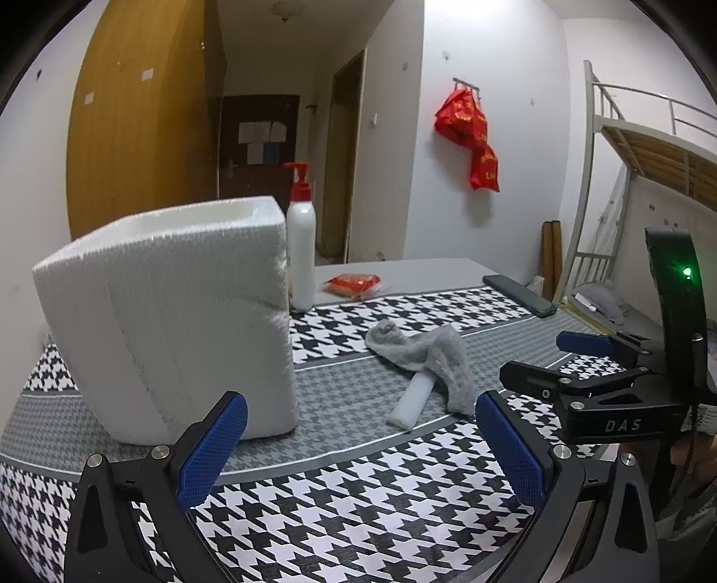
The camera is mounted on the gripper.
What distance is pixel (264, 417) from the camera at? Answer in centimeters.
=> roughly 18.2 cm
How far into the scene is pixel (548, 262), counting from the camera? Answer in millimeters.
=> roughly 1929 mm
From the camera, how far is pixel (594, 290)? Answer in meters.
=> roughly 1.211 m
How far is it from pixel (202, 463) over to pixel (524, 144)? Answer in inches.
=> roughly 85.4 in
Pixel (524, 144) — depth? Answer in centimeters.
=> roughly 140.8 cm
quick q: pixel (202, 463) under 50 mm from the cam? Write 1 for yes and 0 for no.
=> 0
